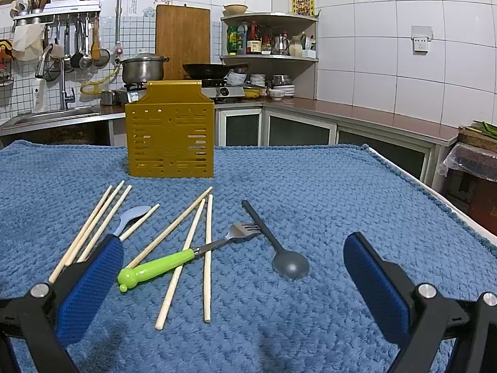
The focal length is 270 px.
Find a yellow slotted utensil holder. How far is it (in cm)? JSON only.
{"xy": [170, 131], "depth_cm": 43.3}
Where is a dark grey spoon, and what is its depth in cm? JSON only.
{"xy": [284, 256], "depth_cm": 25.1}
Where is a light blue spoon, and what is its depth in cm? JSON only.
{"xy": [131, 215], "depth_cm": 30.8}
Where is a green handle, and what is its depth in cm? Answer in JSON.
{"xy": [161, 266], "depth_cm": 22.4}
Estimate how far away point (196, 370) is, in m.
0.136
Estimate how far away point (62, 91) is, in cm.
131.8
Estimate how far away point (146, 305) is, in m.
0.189
